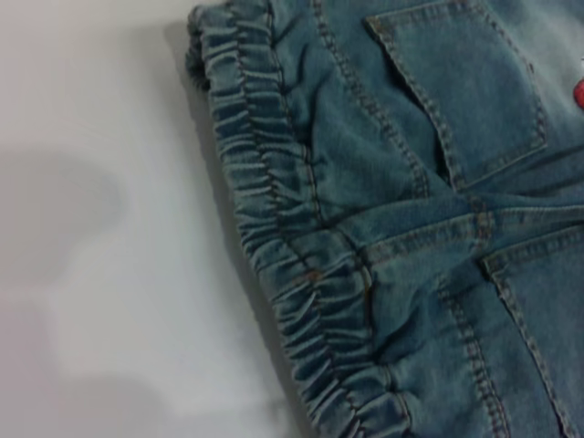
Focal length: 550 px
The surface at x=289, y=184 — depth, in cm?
25.9 centimetres
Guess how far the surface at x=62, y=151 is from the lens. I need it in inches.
9.1 inches
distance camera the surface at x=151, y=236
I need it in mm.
237 millimetres
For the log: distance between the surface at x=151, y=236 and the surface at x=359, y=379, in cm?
10.8 centimetres
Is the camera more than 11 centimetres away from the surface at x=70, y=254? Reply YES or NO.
YES
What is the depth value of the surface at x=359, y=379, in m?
0.240 metres
